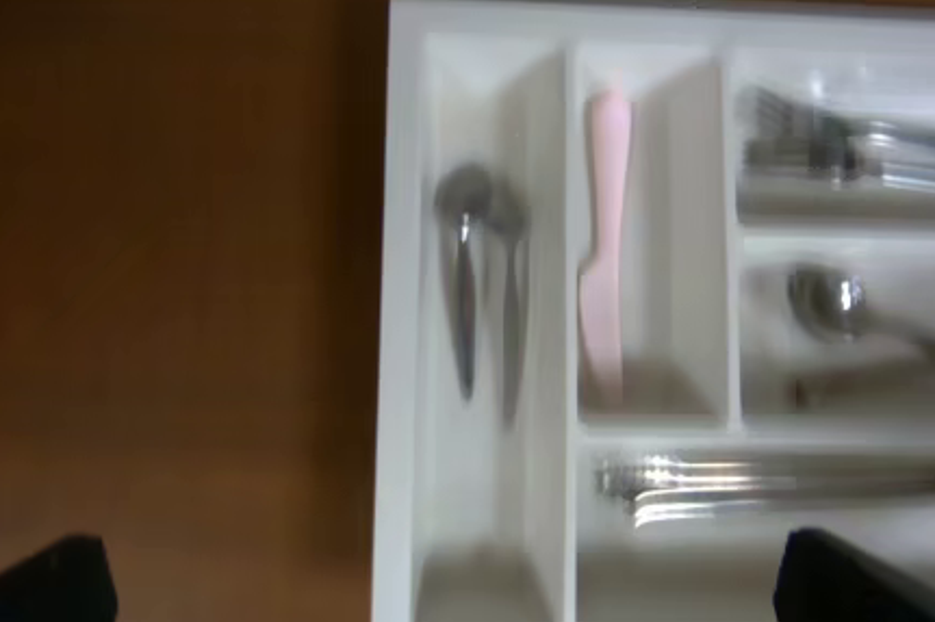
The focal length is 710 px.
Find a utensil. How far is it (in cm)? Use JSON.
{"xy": [610, 111], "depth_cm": 40.4}
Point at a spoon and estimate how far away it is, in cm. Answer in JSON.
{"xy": [827, 297], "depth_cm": 38.8}
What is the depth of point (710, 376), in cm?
36.2
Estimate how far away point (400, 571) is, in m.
0.329
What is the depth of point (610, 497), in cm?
38.4
